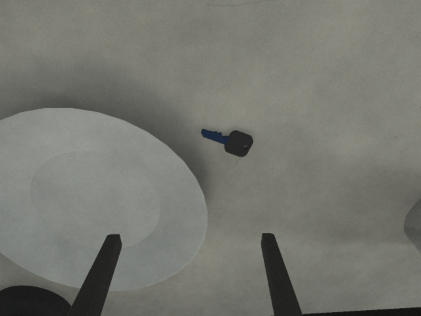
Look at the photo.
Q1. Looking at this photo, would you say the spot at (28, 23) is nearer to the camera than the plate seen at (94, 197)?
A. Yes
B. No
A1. A. Yes

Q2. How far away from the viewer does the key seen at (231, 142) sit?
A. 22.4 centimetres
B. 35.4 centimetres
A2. A. 22.4 centimetres

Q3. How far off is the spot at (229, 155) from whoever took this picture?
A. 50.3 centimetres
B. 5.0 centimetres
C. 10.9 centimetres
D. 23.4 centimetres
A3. D. 23.4 centimetres

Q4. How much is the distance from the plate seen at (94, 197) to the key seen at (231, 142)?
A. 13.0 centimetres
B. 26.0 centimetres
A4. A. 13.0 centimetres

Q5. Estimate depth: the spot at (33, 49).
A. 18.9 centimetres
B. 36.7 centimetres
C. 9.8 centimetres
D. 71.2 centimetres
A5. A. 18.9 centimetres

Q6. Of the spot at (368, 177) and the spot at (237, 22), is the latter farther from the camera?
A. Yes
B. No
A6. B. No

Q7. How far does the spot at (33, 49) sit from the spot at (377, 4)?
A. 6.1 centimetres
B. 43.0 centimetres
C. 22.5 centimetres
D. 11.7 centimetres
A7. C. 22.5 centimetres

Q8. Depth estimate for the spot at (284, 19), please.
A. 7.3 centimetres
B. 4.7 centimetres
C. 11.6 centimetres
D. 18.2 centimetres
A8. D. 18.2 centimetres

